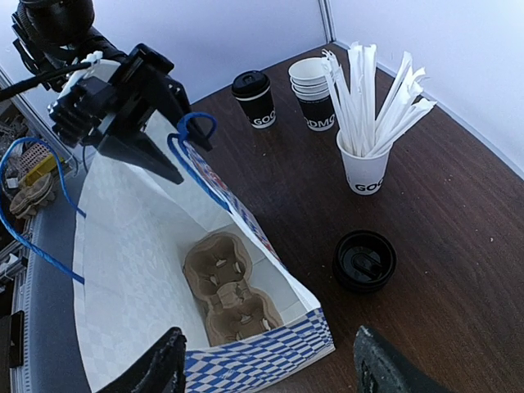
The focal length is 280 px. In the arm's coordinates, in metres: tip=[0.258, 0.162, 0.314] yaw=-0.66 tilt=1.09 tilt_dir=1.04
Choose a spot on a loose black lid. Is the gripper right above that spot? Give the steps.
Loose black lid: at (364, 260)
Spot straight below the gripper: (324, 367)
Offset right in the picture ≈ 0.073 m
Offset up in the picture ≈ 0.141 m
Picture right, in the arm's axes = (cos(yaw), sin(yaw)) = (cos(-0.66), sin(-0.66)) = (0.790, -0.613)
Picture up, in the arm's axes = (-sin(yaw), cos(yaw)) = (0.613, 0.790)
Move = offset right * picture right + offset up * picture up = 0.073 * (0.790, -0.613) + 0.141 * (0.613, 0.790) = (0.144, 0.067) m
Target = tip + move = (0.258, 0.162) + (0.144, 0.067) = (0.402, 0.229) m
Length of the move = sqrt(0.144^2 + 0.067^2) = 0.159 m
Lined up (within 0.02 m)? 0.159 >= 0.02, so no
